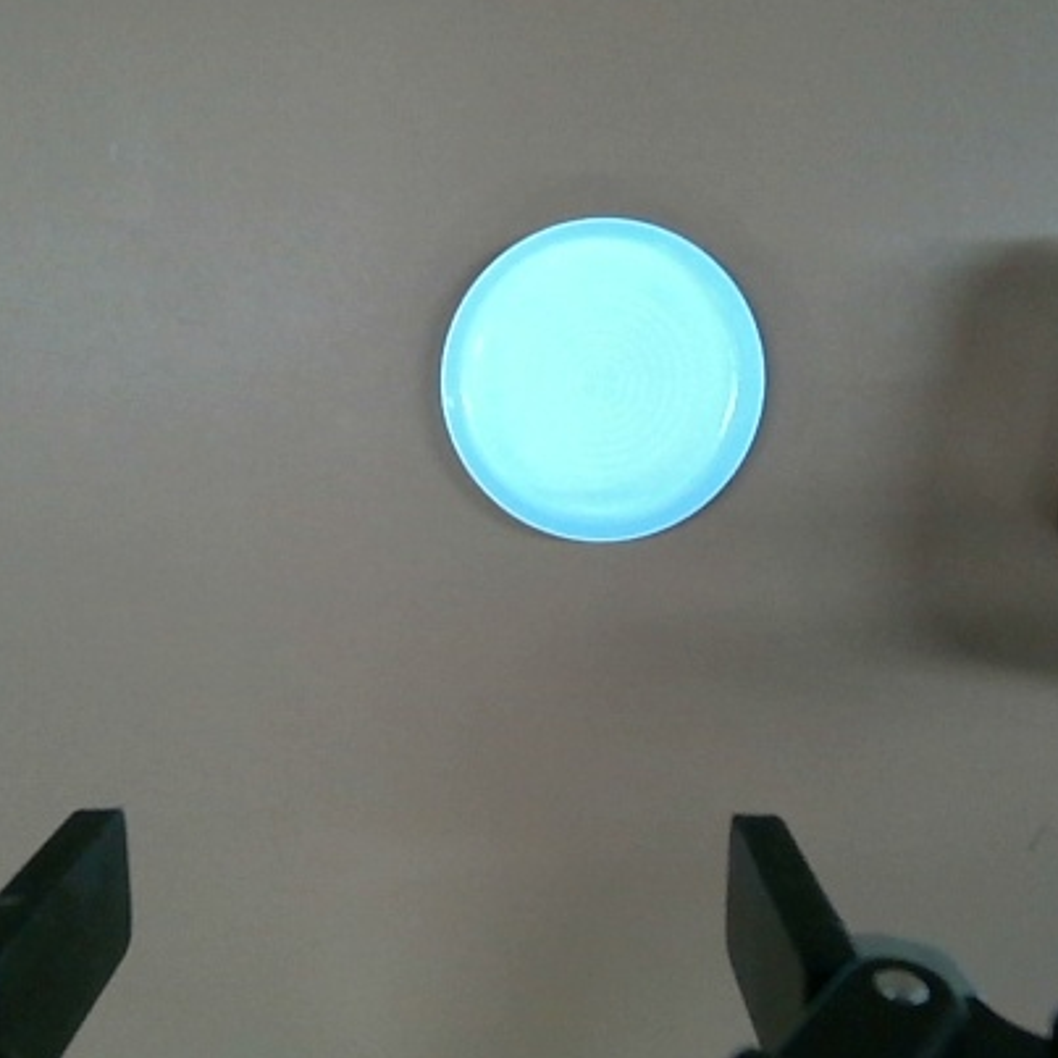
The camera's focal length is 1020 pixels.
- the light blue plate_width: 18.8 centimeters.
- the light blue plate range from camera: 59.8 centimeters.
